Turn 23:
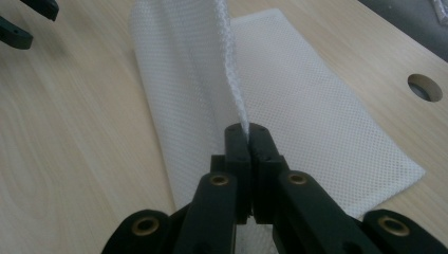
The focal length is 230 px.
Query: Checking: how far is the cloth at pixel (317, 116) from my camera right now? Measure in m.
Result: 0.266 m
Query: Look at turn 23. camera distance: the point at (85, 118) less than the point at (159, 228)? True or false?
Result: false
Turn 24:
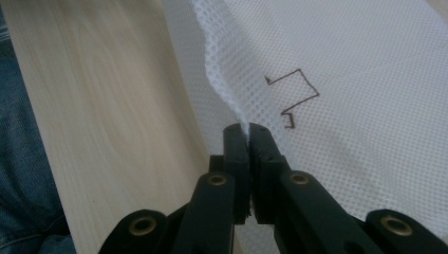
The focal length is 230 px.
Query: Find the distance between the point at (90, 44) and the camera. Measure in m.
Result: 0.230 m
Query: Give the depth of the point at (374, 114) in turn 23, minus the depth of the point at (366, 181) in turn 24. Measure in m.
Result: 0.098 m
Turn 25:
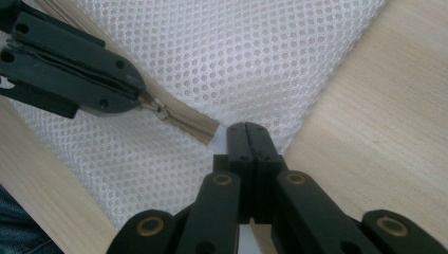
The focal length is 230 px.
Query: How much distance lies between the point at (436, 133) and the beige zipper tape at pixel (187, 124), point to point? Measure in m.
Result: 0.112 m
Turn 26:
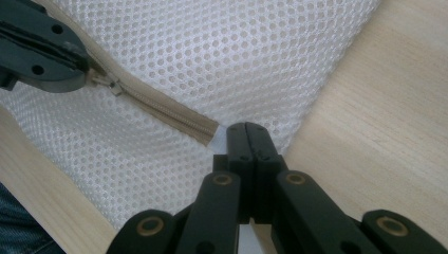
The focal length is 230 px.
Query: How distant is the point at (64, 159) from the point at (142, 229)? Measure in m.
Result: 0.100 m
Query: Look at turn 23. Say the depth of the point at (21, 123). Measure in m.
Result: 0.223 m
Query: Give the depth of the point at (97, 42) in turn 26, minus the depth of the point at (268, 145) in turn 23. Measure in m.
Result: 0.037 m
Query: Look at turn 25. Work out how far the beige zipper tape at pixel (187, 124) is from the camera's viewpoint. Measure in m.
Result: 0.113 m
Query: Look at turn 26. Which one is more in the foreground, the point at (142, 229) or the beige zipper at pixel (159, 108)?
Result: the point at (142, 229)
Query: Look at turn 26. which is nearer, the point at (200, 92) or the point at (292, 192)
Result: the point at (292, 192)
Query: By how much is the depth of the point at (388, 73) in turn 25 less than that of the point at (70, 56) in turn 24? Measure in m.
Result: 0.118 m
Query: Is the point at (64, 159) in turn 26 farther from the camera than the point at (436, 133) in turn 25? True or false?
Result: true
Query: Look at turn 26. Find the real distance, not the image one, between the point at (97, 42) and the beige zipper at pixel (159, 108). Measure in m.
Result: 0.061 m
